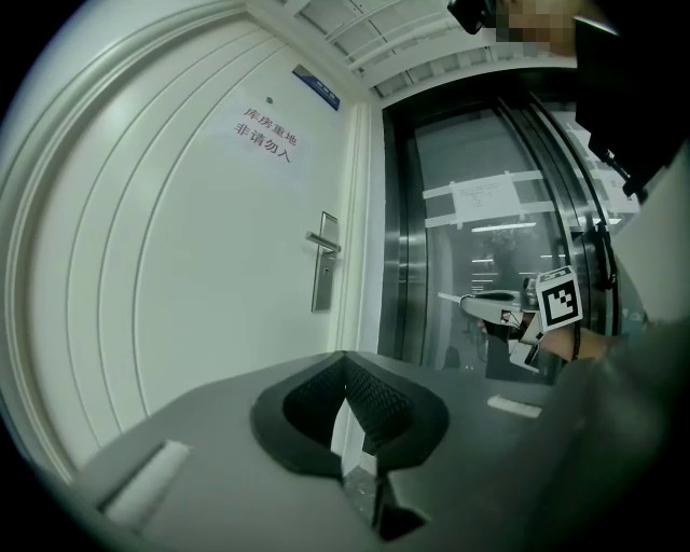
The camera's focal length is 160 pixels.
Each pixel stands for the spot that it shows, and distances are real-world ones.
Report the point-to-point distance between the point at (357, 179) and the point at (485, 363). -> 96.7 centimetres
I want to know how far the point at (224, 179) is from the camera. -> 29.6 centimetres
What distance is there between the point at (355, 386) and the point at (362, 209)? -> 62.9 centimetres
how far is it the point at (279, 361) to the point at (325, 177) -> 61.6 centimetres
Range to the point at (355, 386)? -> 8.9 centimetres
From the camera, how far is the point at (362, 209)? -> 62.5 centimetres
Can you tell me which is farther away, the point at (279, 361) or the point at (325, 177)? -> the point at (325, 177)
